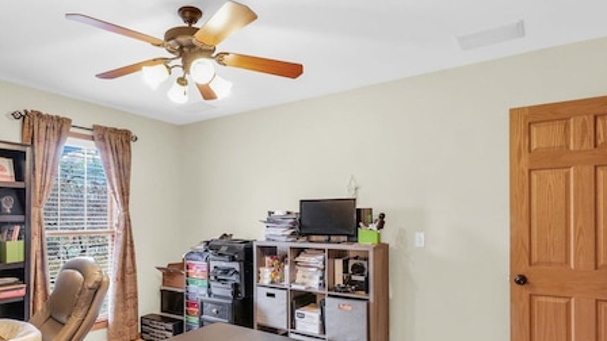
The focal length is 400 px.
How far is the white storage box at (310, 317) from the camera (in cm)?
335.9
